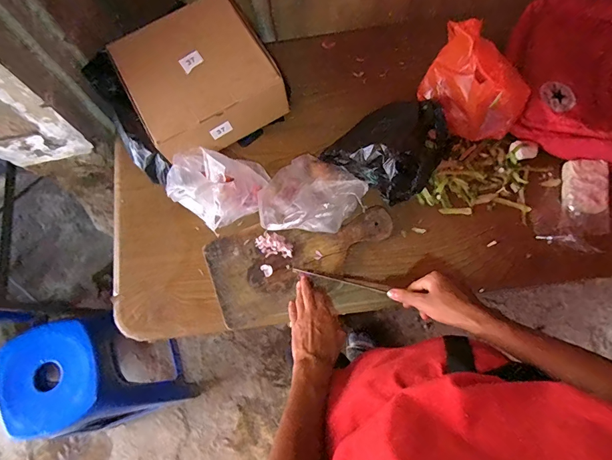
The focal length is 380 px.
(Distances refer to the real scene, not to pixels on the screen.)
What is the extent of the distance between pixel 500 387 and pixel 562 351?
5.00 inches

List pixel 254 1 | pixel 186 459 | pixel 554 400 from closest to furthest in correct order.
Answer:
1. pixel 554 400
2. pixel 254 1
3. pixel 186 459

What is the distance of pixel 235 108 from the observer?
0.69 m

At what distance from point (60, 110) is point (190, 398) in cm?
101.8

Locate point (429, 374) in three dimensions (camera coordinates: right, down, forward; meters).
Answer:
(0.142, 0.165, 0.431)

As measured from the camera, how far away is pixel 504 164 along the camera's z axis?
74.0cm

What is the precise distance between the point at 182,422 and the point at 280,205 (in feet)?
3.31

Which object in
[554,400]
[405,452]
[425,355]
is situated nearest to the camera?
[405,452]

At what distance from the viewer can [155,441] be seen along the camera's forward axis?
1298 mm

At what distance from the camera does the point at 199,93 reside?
698mm

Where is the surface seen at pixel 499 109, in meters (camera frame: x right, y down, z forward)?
(0.345, -0.215, 0.672)

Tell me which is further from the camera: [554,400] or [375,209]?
[375,209]

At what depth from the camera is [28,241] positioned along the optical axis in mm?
1489

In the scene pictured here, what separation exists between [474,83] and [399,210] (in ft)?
0.81

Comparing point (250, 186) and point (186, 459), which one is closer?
point (250, 186)

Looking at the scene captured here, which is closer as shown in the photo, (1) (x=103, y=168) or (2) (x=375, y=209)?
(2) (x=375, y=209)

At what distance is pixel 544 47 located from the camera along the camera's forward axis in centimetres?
77.7

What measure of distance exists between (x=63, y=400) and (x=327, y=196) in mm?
807

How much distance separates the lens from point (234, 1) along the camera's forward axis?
2.813 feet

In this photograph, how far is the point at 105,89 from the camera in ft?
2.44

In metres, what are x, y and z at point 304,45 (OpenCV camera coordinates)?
(-0.002, -0.403, 0.826)

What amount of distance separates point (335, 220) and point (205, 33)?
1.452 feet

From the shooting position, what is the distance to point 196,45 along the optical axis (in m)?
0.72
